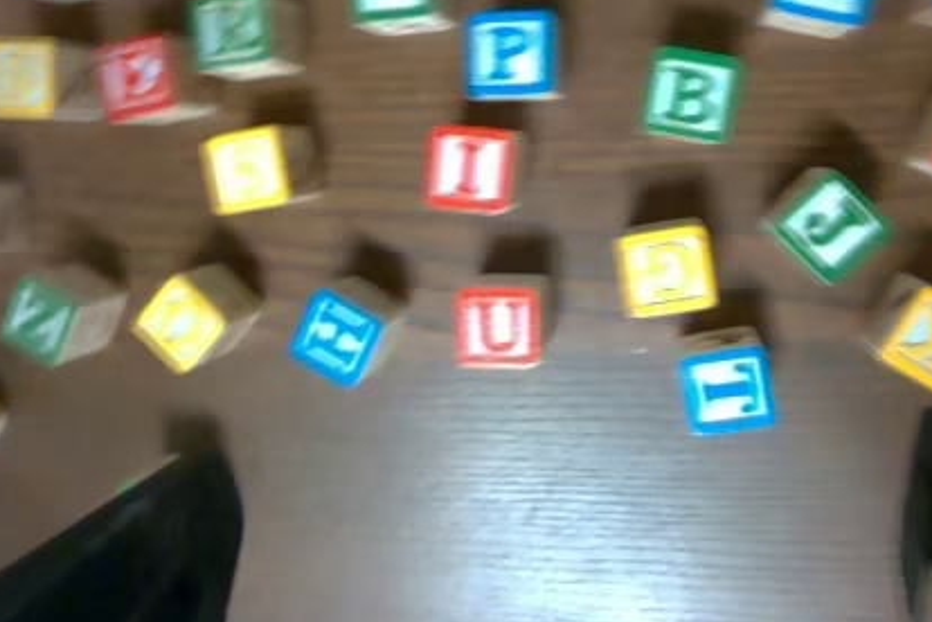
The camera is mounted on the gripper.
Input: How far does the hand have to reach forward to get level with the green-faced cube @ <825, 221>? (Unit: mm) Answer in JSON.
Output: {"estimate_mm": 160}
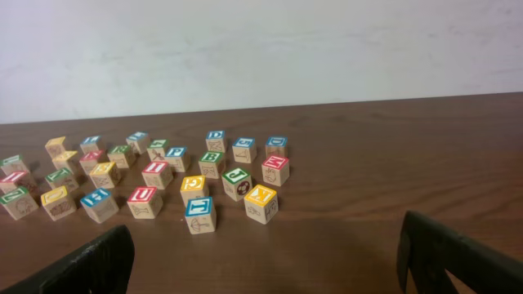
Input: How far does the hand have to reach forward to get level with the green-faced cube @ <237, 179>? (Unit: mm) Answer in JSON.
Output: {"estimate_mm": 230}
